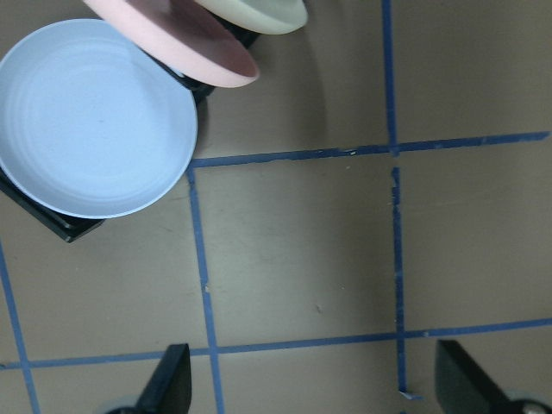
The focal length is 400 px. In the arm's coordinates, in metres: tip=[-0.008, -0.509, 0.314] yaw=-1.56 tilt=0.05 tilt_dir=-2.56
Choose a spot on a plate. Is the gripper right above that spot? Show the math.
Plate: pixel (98, 127)
Spot straight below the gripper: (283, 214)
Offset right in the image ≈ -0.199 m
Offset up in the image ≈ 0.106 m
Image right, in the arm's axes = (cos(yaw), sin(yaw)) = (cos(-1.56), sin(-1.56)) = (0.011, -1.000)
Image up, in the arm's axes = (-sin(yaw), cos(yaw)) = (1.000, 0.011)
Move = offset right × image right + offset up × image up = -0.199 × (0.011, -1.000) + 0.106 × (1.000, 0.011) = (0.104, 0.200) m
Goal = tip + move = (-0.008, -0.509) + (0.104, 0.200) = (0.096, -0.309) m
Length of the move = √(0.104² + 0.200²) = 0.225 m
Lined up (within 0.02 m)? 0.225 ≥ 0.02, so no
